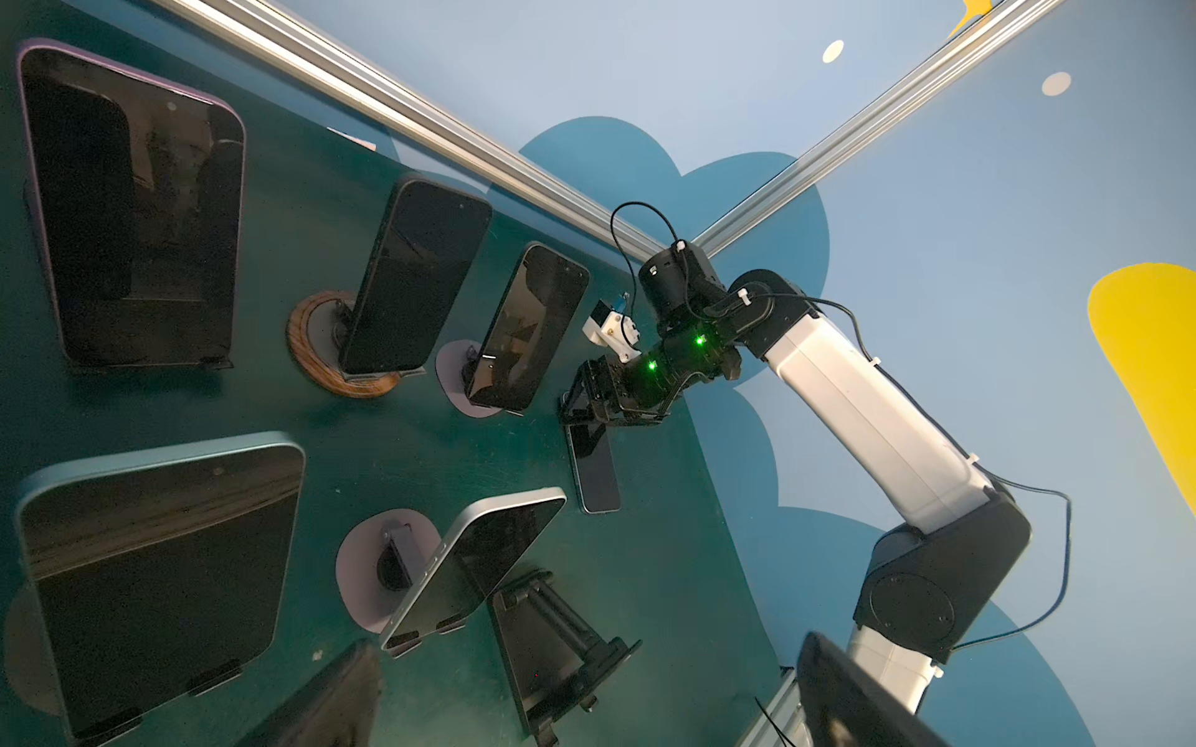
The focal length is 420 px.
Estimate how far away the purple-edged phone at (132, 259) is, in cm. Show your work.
Physical size ≈ 14.3 cm
Opposite edges: (131, 68), (134, 365)
Size in pixels = √((134 - 131)² + (365 - 68)²) = 297 px
Depth = focal length × physical size / size in pixels = 420 × 14.3 / 297 = 20.2 cm
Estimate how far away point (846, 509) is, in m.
0.65
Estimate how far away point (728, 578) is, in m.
0.68
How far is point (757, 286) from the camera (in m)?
0.36
